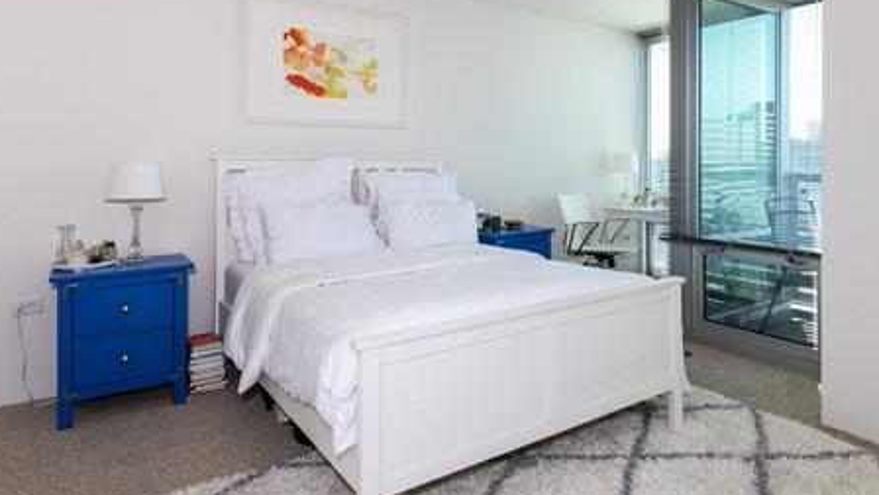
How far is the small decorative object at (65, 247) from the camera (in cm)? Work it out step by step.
Opposite edges: (67, 224), (64, 265)
True span ~ 19.8 cm
Span in pixels = sqrt((67 - 64)**2 + (265 - 224)**2) = 41 px
Focal length ~ 560 px
Depth = focal length * true span / span in pixels = 560 * 19.8 / 41 = 270.4 cm
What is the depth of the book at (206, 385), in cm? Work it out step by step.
Opposite edges: (189, 387), (227, 383)
True span ~ 20.6 cm
Span in pixels = sqrt((227 - 189)**2 + (387 - 383)**2) = 38 px
Depth = focal length * true span / span in pixels = 560 * 20.6 / 38 = 303.6 cm
